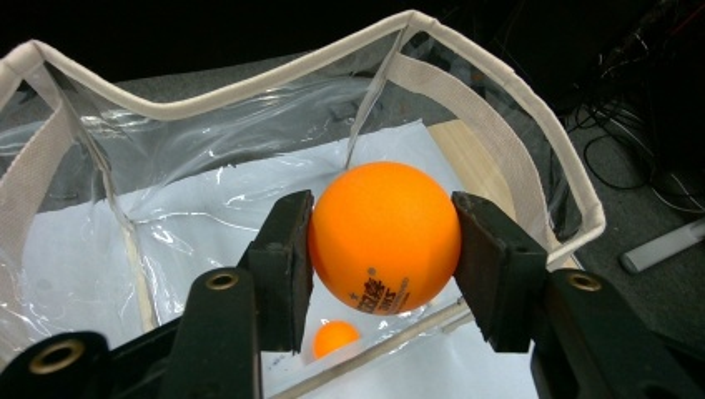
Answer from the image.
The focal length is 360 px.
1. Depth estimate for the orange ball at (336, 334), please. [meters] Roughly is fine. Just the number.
0.30
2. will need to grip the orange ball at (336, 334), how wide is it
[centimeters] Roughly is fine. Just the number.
2
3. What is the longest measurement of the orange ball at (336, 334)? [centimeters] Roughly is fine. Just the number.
4
